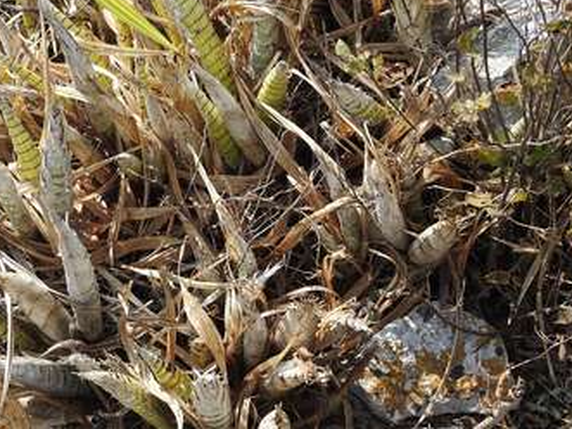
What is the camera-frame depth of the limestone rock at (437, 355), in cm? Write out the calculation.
Edge pixels: (355, 381), (517, 381)
True span across the line of sight: about 24.9 cm
Apparent span = 517 - 355 = 162 px
Focal length: about 1150 px
Depth = focal length * true span / apparent span = 1150 * 24.9 / 162 = 176.8 cm
